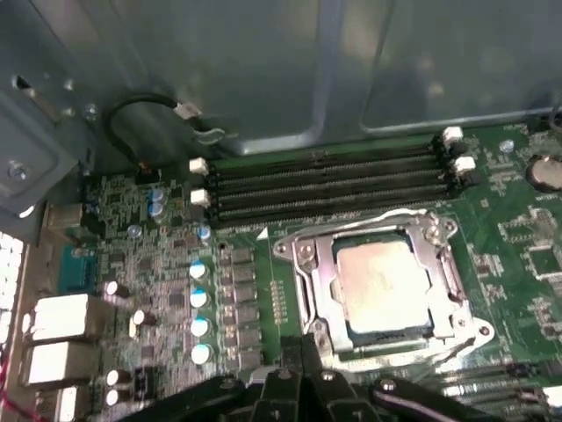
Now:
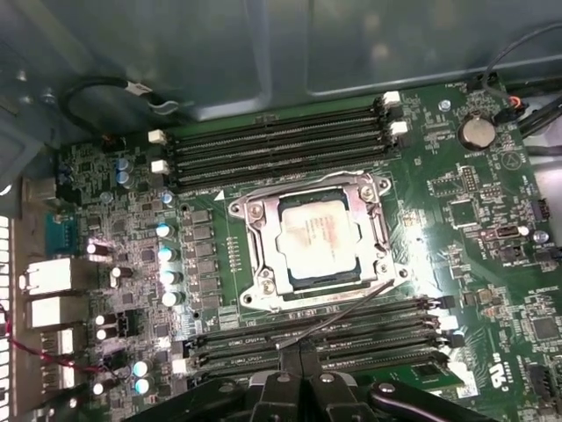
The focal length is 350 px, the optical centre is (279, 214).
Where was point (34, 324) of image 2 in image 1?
[31, 379]
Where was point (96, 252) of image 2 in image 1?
[116, 292]
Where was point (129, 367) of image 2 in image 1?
out of view
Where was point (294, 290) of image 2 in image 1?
[354, 347]
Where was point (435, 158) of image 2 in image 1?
[503, 200]
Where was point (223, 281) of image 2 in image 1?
[265, 335]
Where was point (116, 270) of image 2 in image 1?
[139, 314]
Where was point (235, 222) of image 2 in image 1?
[281, 264]
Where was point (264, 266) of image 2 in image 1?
[316, 317]
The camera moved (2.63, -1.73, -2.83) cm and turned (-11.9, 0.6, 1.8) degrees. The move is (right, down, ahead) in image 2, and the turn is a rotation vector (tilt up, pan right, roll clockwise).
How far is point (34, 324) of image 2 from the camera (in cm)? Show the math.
Match in image 1: (31, 379)
Lens distortion: small
Corrected for the turn = (31, 379) rotated by (11.9, -0.6, -1.8) degrees = (48, 305)
Parallax in y = 305 - 324 = -19 px
Pixels from centre = 305 - 214 = 91 px
Depth = (focal length * move down - pixels from centre * move ahead) / parallax = (350 * (-1.73) - 91 * (-2.83)) / (-19) = (-605.5 - (-257.53)) / (-19) = -347.97 / (-19) = 18.3 cm
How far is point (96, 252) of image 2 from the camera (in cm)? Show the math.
Match in image 1: (116, 292)
Lens distortion: small
Corrected for the turn = (116, 292) rotated by (11.9, -0.6, -1.8) degrees = (117, 223)
Parallax in y = 223 - 252 = -29 px
Pixels from centre = 223 - 214 = 9 px
Depth = (focal length * move down - pixels from centre * move ahead) / parallax = (350 * (-1.73) - 9 * (-2.83)) / (-29) = (-605.5 - (-25.47)) / (-29) = -580.03 / (-29) = 20.0 cm
